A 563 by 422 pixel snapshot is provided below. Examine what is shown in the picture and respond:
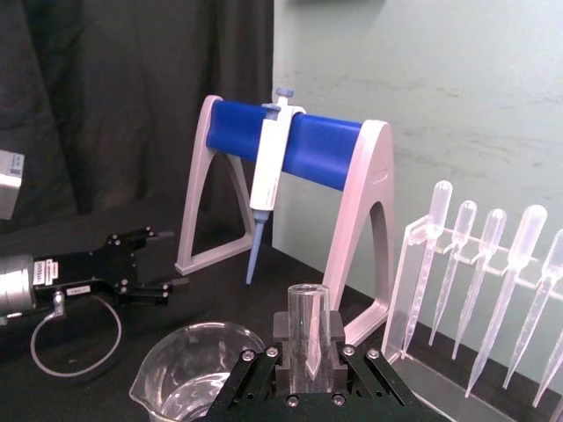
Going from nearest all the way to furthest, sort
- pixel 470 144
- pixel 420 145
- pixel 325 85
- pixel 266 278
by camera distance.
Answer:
pixel 266 278 < pixel 470 144 < pixel 420 145 < pixel 325 85

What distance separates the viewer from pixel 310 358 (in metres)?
0.137

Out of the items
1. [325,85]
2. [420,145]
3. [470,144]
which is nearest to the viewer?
[470,144]

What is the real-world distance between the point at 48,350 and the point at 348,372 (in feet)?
1.376

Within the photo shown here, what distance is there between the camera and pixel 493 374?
39.8 cm

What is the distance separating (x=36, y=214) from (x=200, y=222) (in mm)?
325

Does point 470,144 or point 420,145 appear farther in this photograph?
point 420,145

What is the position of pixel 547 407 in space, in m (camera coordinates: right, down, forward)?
(0.286, 0.210, 0.370)

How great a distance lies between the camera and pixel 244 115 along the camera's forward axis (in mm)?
451

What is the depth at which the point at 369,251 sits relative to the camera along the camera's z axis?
87.1cm

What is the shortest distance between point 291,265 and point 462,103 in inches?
16.77

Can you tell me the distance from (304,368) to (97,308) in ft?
1.433

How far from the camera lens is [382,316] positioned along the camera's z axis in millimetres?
469

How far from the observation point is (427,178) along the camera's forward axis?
0.713 m

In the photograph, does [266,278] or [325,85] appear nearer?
[266,278]

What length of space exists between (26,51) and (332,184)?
605 millimetres

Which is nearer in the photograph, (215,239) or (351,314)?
(351,314)

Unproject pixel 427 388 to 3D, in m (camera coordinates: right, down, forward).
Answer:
(0.159, 0.191, 0.372)

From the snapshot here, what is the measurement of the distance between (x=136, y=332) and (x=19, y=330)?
147mm

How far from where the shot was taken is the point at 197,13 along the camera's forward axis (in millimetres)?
755

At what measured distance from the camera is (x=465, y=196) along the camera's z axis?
26.40 inches

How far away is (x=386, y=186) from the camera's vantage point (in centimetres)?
35.7

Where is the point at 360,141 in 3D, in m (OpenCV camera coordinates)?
(0.075, -0.066, 0.327)
